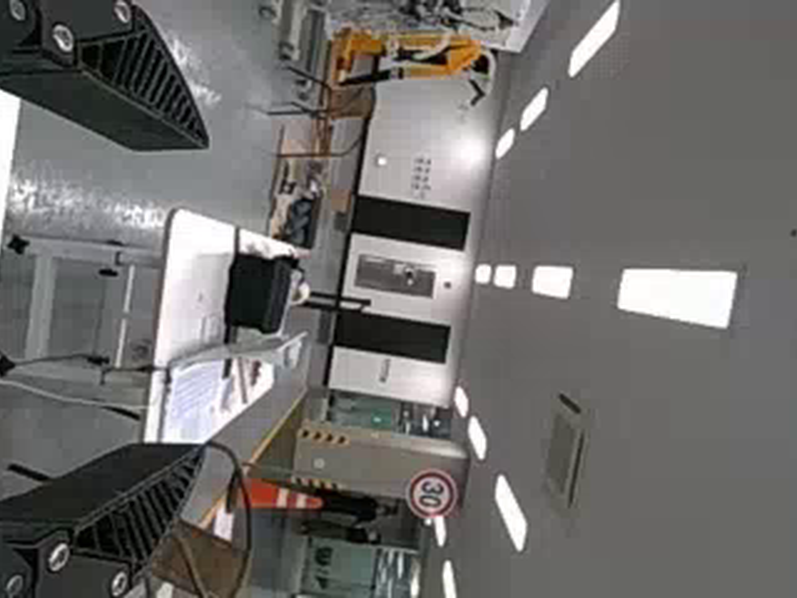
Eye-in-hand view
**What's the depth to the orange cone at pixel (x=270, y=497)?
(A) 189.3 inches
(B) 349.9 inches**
A

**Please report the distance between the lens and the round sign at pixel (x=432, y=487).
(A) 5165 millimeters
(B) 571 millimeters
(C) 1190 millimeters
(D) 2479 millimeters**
A

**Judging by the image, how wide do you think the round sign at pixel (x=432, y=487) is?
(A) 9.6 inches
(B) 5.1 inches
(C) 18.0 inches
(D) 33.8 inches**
C

